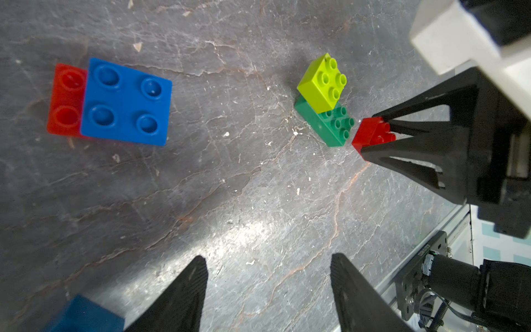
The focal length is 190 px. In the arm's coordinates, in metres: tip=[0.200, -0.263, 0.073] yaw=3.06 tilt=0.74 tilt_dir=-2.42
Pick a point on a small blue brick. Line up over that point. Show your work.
Small blue brick: pixel (128, 97)
Going straight down, the gripper lands at: (225, 231)
Offset right in the image ≈ -0.062 m
Offset up in the image ≈ 0.077 m
Image right, in the arm's axes = (cos(yaw), sin(yaw)) = (cos(3.06), sin(3.06)) = (-0.997, 0.082)
Image up, in the arm's axes = (-sin(yaw), cos(yaw)) = (-0.082, -0.997)
Move = offset right * image right + offset up * image up = -0.062 * (-0.997, 0.082) + 0.077 * (-0.082, -0.997) = (0.056, -0.082) m
Target = tip + move = (0.200, -0.263) + (0.056, -0.082) = (0.256, -0.345) m
Length of the move = sqrt(0.056^2 + (-0.082)^2) = 0.099 m
Lined up before the move (within 0.02 m)? 0.099 >= 0.02, so no
